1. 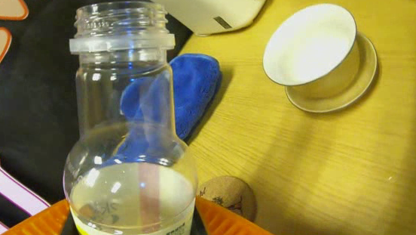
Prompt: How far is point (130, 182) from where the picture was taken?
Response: Approx. 8.8 cm.

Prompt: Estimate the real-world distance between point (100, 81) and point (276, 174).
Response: Approx. 20.4 cm.

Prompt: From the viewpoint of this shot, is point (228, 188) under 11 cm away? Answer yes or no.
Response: No.

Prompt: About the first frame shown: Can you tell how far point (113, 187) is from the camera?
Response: Approx. 8.7 cm.

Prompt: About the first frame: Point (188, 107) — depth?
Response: Approx. 37.0 cm.

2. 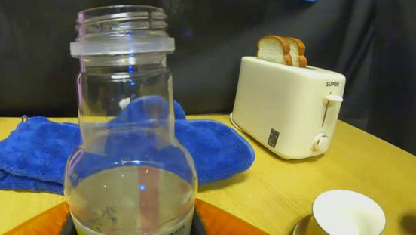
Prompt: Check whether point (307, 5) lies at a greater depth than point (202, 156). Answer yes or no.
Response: Yes.

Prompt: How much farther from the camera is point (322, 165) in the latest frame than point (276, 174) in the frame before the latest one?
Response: 20.2 cm.

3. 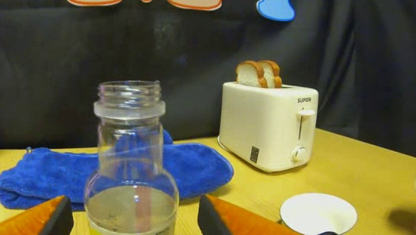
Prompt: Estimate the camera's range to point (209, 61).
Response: Approx. 63.5 cm.

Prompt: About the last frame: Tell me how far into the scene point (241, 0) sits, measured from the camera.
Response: Approx. 61.9 cm.

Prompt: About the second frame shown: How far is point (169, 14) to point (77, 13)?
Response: Approx. 19.7 cm.

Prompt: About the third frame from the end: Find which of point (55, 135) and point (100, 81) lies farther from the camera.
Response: Point (55, 135).

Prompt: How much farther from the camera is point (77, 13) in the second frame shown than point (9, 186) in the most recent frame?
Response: 13.6 cm.

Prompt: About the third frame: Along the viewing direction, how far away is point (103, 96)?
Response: Approx. 12.4 cm.

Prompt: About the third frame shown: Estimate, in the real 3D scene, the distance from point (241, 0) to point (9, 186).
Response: Approx. 72.8 cm.

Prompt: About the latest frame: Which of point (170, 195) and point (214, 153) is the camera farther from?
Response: Point (214, 153).

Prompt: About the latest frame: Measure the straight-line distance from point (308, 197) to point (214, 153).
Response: Approx. 20.0 cm.

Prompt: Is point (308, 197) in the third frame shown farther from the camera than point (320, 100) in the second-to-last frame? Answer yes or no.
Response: No.

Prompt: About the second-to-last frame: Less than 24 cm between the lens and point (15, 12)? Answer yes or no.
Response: No.

